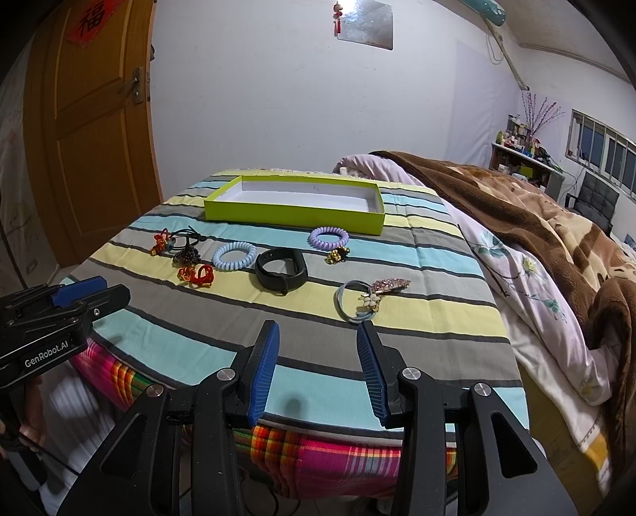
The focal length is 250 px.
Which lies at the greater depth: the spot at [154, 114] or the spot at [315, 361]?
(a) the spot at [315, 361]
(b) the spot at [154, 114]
b
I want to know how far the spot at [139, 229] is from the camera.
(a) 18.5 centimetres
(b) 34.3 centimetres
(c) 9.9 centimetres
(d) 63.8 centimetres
b
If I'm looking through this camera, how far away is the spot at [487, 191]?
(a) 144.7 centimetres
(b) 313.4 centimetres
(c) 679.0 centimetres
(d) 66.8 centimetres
d
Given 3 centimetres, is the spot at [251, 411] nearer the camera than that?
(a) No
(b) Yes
a
